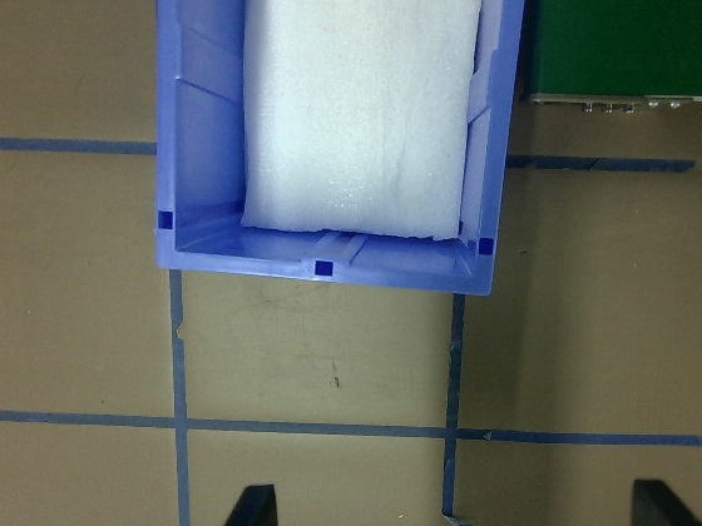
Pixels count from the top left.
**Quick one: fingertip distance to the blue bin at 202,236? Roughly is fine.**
Approximately 28 centimetres.

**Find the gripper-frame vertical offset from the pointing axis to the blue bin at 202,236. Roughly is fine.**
7 centimetres up.

